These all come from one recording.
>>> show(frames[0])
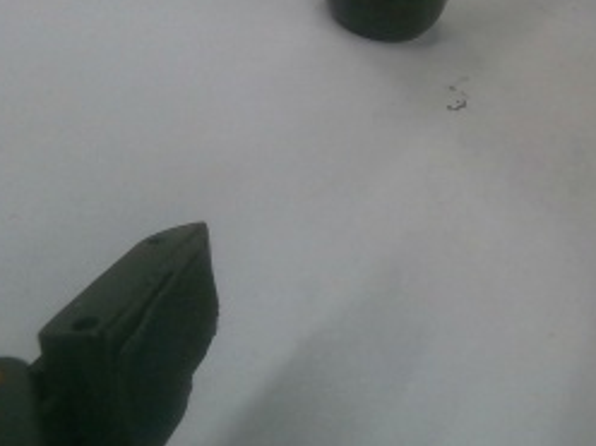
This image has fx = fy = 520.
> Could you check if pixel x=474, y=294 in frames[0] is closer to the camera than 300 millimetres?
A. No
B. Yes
B. Yes
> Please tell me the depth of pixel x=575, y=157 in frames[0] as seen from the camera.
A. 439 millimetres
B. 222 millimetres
B. 222 millimetres
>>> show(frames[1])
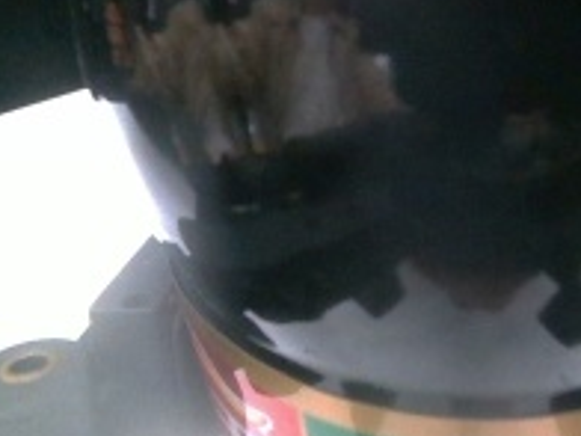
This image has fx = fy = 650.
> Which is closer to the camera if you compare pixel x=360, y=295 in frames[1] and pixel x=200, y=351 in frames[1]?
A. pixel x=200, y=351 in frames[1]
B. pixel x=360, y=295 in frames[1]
B. pixel x=360, y=295 in frames[1]
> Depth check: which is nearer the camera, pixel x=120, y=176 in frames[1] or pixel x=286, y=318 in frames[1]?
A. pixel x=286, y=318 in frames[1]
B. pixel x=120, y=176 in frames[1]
A. pixel x=286, y=318 in frames[1]
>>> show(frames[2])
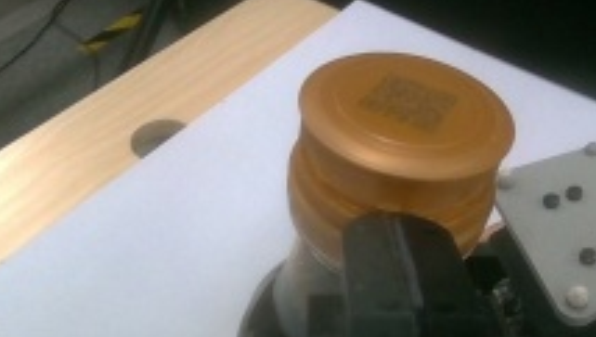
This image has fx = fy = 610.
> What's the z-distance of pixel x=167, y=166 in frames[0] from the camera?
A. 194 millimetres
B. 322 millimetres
A. 194 millimetres
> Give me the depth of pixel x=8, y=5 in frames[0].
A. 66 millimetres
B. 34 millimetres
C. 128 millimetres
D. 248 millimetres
D. 248 millimetres
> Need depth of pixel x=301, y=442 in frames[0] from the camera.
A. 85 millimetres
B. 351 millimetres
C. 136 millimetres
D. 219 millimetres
C. 136 millimetres
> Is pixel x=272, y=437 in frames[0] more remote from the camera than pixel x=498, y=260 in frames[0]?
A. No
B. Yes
A. No
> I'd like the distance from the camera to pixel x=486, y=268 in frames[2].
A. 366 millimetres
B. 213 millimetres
B. 213 millimetres
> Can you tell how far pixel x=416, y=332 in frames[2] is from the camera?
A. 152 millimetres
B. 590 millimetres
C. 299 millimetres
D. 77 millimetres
D. 77 millimetres
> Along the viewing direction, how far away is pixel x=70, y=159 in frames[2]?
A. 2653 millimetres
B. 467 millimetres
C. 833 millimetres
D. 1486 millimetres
B. 467 millimetres
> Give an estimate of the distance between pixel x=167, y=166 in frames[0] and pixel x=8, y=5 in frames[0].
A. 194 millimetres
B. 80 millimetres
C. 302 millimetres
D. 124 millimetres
D. 124 millimetres
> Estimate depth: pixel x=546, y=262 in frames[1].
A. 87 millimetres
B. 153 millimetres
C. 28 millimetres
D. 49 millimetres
D. 49 millimetres
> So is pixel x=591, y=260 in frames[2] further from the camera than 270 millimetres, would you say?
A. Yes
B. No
B. No
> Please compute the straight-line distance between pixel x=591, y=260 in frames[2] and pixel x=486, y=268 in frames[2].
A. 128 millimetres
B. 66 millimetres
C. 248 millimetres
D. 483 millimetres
B. 66 millimetres
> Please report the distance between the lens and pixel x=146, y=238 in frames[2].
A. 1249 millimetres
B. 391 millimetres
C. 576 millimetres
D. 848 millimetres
B. 391 millimetres
